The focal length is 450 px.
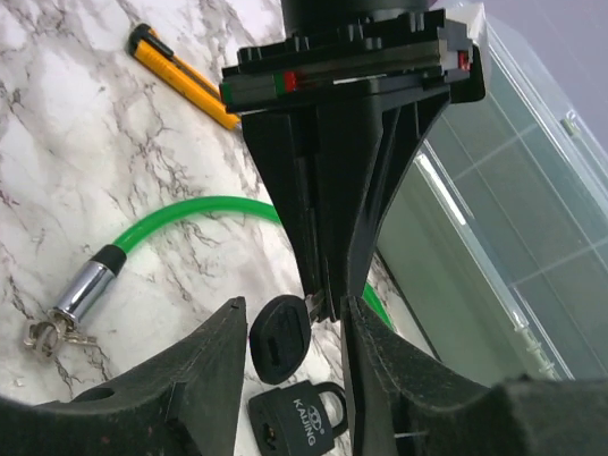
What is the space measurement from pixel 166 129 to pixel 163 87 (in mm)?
53

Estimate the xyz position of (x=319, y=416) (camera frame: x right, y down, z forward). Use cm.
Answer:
(1.1, 13.5, 31.2)

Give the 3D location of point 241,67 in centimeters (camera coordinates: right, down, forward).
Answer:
(-2.2, -5.7, 16.0)

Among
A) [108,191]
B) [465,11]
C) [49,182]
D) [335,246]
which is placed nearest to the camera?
[335,246]

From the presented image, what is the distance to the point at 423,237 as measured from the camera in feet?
1.46

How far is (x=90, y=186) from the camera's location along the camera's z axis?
32.6 cm

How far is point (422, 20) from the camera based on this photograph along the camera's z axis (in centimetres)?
13.2

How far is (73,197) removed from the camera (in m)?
0.31

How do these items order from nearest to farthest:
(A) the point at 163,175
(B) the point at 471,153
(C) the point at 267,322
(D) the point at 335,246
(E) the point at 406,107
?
(C) the point at 267,322 < (D) the point at 335,246 < (E) the point at 406,107 < (A) the point at 163,175 < (B) the point at 471,153

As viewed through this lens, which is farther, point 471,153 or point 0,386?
point 471,153

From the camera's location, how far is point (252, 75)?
157 millimetres

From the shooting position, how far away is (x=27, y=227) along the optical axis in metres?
0.28

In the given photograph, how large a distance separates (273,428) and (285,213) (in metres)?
0.18

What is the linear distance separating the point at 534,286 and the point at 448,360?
0.411ft

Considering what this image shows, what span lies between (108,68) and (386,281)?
0.34 m

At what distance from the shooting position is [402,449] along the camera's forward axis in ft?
0.17

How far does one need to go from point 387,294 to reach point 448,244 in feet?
0.30

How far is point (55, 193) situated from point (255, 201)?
16.2cm

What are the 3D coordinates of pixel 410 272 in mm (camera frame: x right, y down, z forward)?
(113, 48, 472)

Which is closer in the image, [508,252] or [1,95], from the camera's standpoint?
[1,95]

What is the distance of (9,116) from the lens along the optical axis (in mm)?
316

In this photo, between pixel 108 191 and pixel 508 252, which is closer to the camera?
pixel 108 191

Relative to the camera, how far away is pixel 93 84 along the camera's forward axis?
1.235 ft
